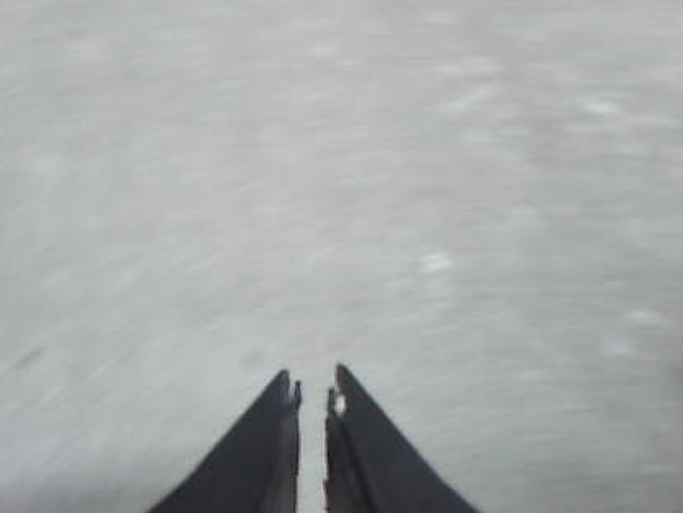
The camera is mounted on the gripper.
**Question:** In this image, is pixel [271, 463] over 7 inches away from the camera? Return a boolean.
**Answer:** false

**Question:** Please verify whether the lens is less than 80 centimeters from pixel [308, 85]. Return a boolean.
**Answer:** true

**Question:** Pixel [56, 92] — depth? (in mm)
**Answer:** It's roughly 348 millimeters from the lens.

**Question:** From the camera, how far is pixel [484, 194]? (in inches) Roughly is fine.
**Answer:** 13 inches.

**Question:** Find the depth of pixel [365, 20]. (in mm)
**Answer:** Roughly 422 millimeters from the viewpoint.

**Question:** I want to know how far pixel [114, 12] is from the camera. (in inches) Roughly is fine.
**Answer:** It's roughly 16 inches from the lens.

